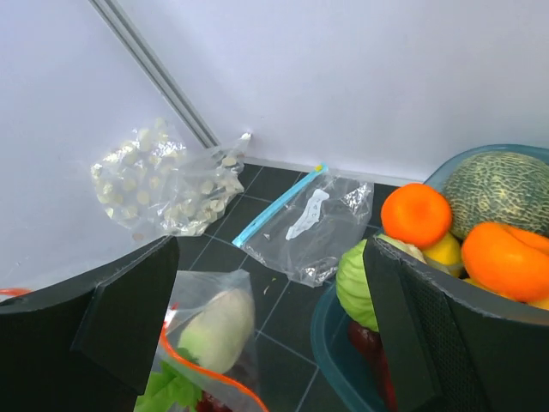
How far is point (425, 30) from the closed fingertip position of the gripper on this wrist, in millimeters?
328

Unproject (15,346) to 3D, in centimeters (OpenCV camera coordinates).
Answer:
(-4.5, 2.4, 5.8)

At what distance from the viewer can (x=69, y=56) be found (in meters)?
0.57

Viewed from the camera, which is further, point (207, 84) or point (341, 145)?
point (207, 84)

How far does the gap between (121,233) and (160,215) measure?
11.5cm

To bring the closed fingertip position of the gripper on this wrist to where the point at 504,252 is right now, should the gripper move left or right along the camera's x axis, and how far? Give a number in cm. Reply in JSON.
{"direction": "right", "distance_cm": 20.1}

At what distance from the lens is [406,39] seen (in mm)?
369

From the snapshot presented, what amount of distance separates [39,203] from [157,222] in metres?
0.20

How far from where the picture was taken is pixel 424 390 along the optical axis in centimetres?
9.1

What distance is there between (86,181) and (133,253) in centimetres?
60.0

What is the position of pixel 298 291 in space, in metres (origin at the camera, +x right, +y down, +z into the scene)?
(0.034, 0.128, 0.501)

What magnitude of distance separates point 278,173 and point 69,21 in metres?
0.45

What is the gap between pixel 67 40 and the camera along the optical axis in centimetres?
56.4

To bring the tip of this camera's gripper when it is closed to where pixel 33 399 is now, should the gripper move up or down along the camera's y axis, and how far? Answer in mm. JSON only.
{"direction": "down", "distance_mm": 21}

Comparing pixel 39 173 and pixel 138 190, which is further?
pixel 138 190

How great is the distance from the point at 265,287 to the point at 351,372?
0.21m

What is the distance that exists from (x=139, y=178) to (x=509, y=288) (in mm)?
615

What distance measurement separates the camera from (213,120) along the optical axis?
749 millimetres

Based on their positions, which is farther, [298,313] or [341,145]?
[341,145]

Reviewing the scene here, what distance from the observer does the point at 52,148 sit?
0.58m

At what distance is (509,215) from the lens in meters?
0.33

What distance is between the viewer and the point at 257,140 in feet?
2.34

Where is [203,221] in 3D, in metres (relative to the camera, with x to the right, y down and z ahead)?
(-0.143, 0.031, 0.666)

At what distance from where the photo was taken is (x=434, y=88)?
39.9 cm

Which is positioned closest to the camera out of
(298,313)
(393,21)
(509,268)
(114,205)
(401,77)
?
(509,268)

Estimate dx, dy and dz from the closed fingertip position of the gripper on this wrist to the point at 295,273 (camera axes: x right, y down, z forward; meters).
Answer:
(0.032, 0.084, 0.355)

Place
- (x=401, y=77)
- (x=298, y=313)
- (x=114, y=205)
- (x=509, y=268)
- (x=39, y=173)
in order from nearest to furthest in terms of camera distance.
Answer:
(x=509, y=268) < (x=401, y=77) < (x=298, y=313) < (x=39, y=173) < (x=114, y=205)
